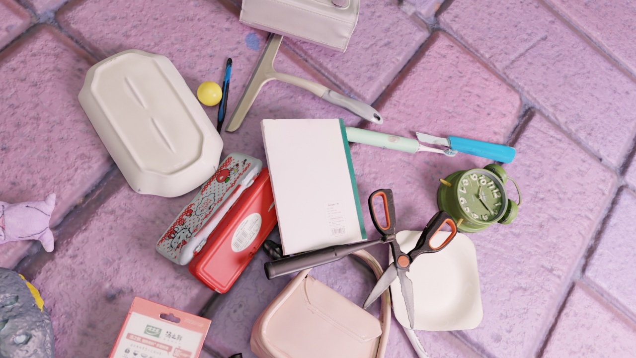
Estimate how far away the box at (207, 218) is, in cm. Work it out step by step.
Edges: (259, 159), (181, 265)
Real span across the view ≈ 20.5 cm
Span in the image = √((259 - 181)² + (265 - 159)²) = 132 px
Focal length ≈ 460 px
Depth = focal length · real span / span in the image = 460 · 20.5 / 132 = 71.4 cm
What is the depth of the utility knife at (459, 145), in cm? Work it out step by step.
Edges: (415, 132), (514, 156)
Real span across the view ≈ 19.2 cm
Span in the image = √((514 - 415)² + (156 - 132)²) = 102 px
Depth = focal length · real span / span in the image = 460 · 19.2 / 102 = 86.6 cm
